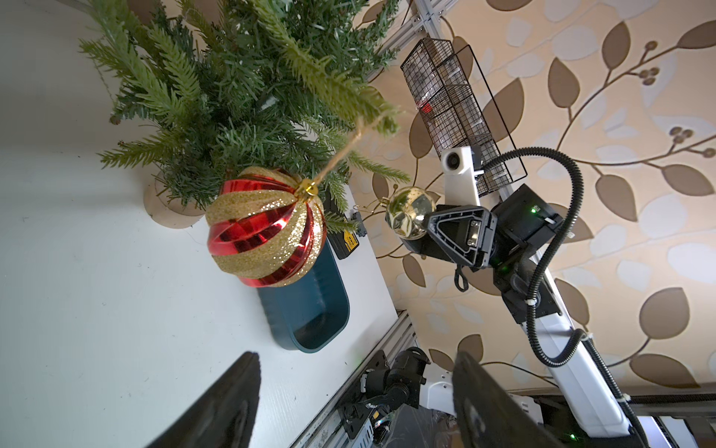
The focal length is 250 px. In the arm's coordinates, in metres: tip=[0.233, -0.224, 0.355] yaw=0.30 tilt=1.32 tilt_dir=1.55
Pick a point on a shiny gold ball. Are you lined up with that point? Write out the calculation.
Shiny gold ball: at (411, 202)
Going straight down, the gripper lands at: (102, 417)
Offset right in the picture ≈ 0.114 m
Offset up in the picture ≈ 0.177 m
Picture right, in the arm's axes = (cos(yaw), sin(yaw)) = (cos(0.30), sin(0.30)) = (0.955, 0.296)
Picture up, in the arm's axes = (-sin(yaw), cos(yaw)) = (-0.296, 0.955)
Move = offset right × picture right + offset up × picture up = 0.114 × (0.955, 0.296) + 0.177 × (-0.296, 0.955) = (0.056, 0.203) m
Target = tip + move = (0.233, -0.224) + (0.056, 0.203) = (0.289, -0.021) m
Length of the move = √(0.056² + 0.203²) = 0.211 m
Lined up (within 0.02 m)? 0.211 ≥ 0.02, so no
